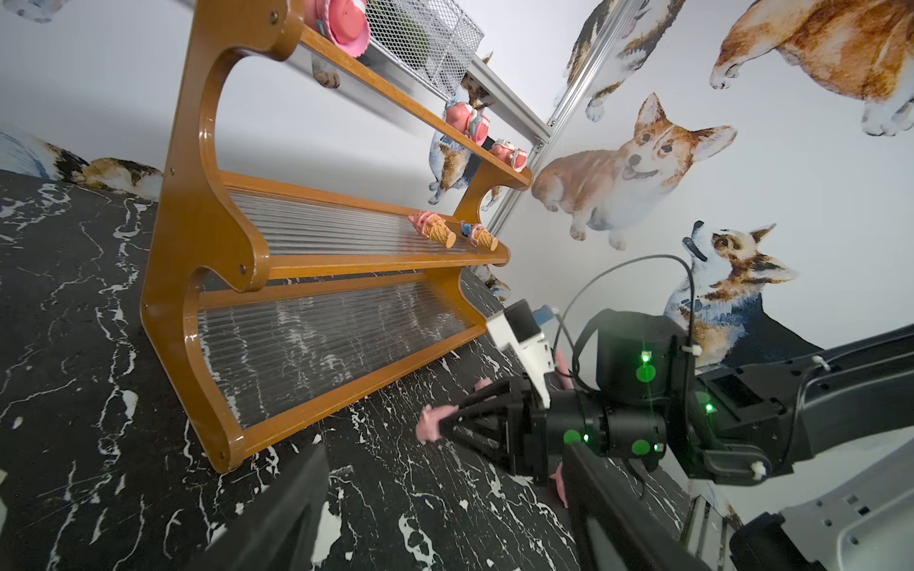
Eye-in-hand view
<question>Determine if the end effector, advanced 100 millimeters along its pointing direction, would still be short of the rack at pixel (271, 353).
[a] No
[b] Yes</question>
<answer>b</answer>
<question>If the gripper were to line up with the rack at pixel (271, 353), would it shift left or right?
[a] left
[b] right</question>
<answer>a</answer>
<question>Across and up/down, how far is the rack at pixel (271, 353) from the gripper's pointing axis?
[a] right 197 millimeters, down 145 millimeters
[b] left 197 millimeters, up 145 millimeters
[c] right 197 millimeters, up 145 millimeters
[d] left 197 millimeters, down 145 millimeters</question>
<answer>d</answer>
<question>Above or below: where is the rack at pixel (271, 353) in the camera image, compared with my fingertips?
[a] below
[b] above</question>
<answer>b</answer>
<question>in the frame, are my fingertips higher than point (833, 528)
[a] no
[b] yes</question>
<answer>b</answer>
